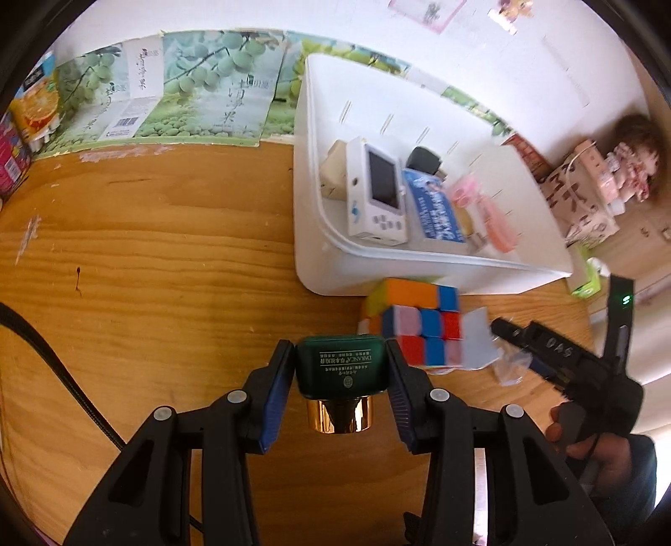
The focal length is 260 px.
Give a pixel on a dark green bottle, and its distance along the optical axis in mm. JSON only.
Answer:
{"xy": [340, 372], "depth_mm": 94}

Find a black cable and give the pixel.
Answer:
(63, 370)

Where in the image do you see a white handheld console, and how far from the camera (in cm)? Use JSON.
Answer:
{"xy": [376, 198], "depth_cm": 19.3}

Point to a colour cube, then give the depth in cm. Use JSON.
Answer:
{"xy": [420, 324], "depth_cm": 14.5}

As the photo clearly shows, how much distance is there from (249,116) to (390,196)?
0.191m

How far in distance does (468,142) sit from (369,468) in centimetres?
42.0

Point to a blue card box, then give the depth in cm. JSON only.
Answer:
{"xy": [435, 209], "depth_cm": 22.2}

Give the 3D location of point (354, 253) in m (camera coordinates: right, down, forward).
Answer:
(0.008, -0.012, 0.113)

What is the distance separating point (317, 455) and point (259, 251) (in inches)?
6.08

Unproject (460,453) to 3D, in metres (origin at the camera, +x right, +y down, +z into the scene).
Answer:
(0.031, 0.043, 0.048)

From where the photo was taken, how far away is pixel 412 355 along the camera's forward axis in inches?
5.31

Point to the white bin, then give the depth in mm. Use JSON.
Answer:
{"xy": [376, 268], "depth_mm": 134}

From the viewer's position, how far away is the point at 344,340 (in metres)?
0.099

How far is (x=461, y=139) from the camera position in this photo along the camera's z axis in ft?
1.007

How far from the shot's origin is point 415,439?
0.060 meters

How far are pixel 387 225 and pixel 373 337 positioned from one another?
0.392ft

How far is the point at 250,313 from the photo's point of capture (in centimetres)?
17.0

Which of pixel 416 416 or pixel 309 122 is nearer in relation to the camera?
pixel 416 416

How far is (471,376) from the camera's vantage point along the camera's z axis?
21.1cm

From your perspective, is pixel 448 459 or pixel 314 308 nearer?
pixel 448 459

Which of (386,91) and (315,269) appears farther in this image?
(386,91)

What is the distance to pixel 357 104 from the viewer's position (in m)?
0.257

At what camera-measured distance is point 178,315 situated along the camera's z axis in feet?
0.497
